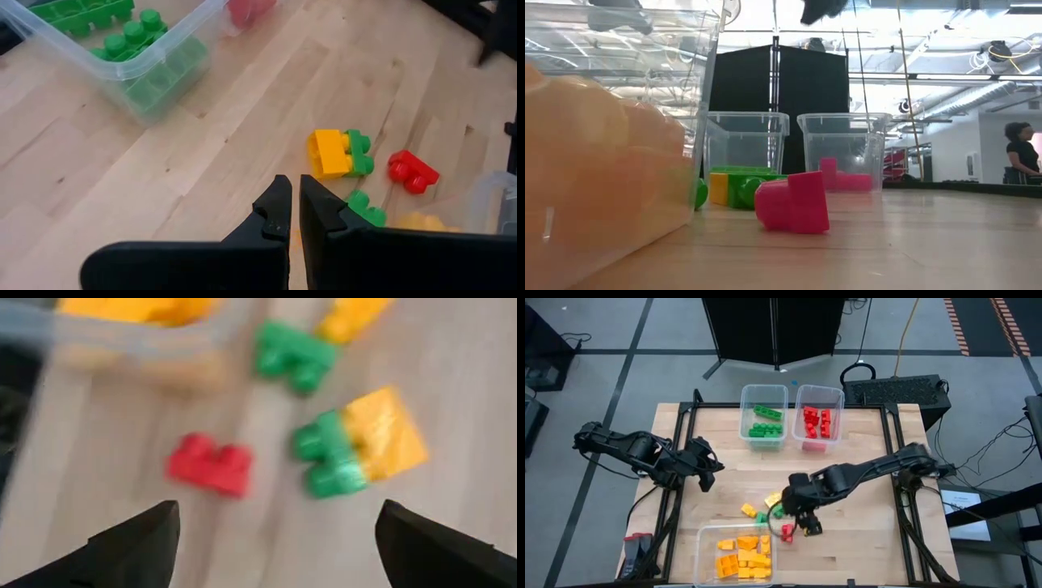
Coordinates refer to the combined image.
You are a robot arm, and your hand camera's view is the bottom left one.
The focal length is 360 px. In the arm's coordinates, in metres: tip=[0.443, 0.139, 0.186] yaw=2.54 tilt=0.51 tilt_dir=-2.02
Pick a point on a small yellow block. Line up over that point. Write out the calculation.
Small yellow block: pixel (357, 307)
Spot straight below the gripper: (280, 509)
Offset right in the image ~ 0.063 m
Offset up in the image ~ 0.155 m
Image right, in the arm's axes = (cos(yaw), sin(yaw)) = (cos(2.54), sin(2.54)) = (-0.824, 0.566)
Image up, in the arm's axes = (-sin(yaw), cos(yaw)) = (-0.566, -0.824)
Move = offset right * image right + offset up * image up = 0.063 * (-0.824, 0.566) + 0.155 * (-0.566, -0.824) = (-0.140, -0.092) m
New position = tip + move = (0.443, 0.139) + (-0.140, -0.092) = (0.303, 0.047) m
Distance to move = sqrt((-0.140)**2 + (-0.092)**2) = 0.168 m
Lined up to begin with (within 0.02 m)? 0.168 >= 0.02, so no
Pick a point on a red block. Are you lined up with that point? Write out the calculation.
Red block: pixel (211, 465)
Spot straight below the gripper: (280, 509)
Offset right in the image ~ -0.051 m
Offset up in the image ~ 0.033 m
Image right, in the arm's axes = (cos(yaw), sin(yaw)) = (cos(2.54), sin(2.54)) = (-0.824, 0.566)
Image up, in the arm's axes = (-sin(yaw), cos(yaw)) = (-0.566, -0.824)
Move = offset right * image right + offset up * image up = -0.051 * (-0.824, 0.566) + 0.033 * (-0.566, -0.824) = (0.023, -0.056) m
New position = tip + move = (0.443, 0.139) + (0.023, -0.056) = (0.466, 0.083) m
Distance to move = sqrt(0.023**2 + (-0.056)**2) = 0.061 m
Lined up (within 0.02 m)? 0.061 >= 0.02, so no
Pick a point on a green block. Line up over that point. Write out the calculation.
Green block: pixel (295, 354)
Spot straight below the gripper: (280, 509)
Offset right in the image ~ 0.014 m
Offset up in the image ~ 0.119 m
Image right, in the arm's axes = (cos(yaw), sin(yaw)) = (cos(2.54), sin(2.54)) = (-0.824, 0.566)
Image up, in the arm's axes = (-sin(yaw), cos(yaw)) = (-0.566, -0.824)
Move = offset right * image right + offset up * image up = 0.014 * (-0.824, 0.566) + 0.119 * (-0.566, -0.824) = (-0.079, -0.090) m
New position = tip + move = (0.443, 0.139) + (-0.079, -0.090) = (0.364, 0.049) m
Distance to move = sqrt((-0.079)**2 + (-0.090)**2) = 0.120 m
Lined up to begin with (within 0.02 m)? 0.120 >= 0.02, so no
